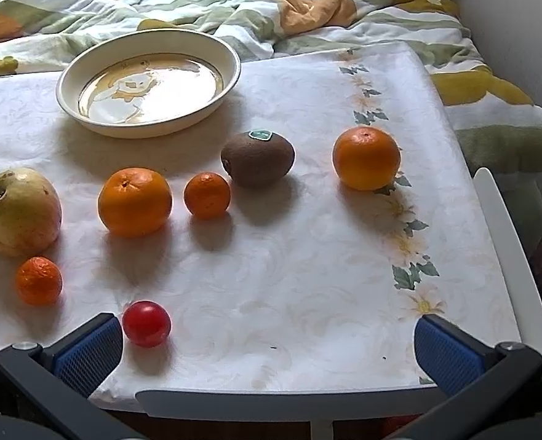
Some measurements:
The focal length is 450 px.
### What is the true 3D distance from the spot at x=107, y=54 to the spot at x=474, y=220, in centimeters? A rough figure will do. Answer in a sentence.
A straight line from the spot at x=107, y=54 to the spot at x=474, y=220 would be 44 centimeters long.

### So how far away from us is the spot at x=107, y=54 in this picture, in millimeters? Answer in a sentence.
Along the camera's viewing axis, the spot at x=107, y=54 is 494 millimeters out.

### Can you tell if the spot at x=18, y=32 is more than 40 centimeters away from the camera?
Yes

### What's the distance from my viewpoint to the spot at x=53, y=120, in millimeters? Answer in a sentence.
The camera is separated from the spot at x=53, y=120 by 444 millimeters.

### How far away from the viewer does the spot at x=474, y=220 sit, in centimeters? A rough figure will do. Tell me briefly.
The spot at x=474, y=220 is at a depth of 36 centimeters.

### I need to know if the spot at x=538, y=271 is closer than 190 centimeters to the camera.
Yes

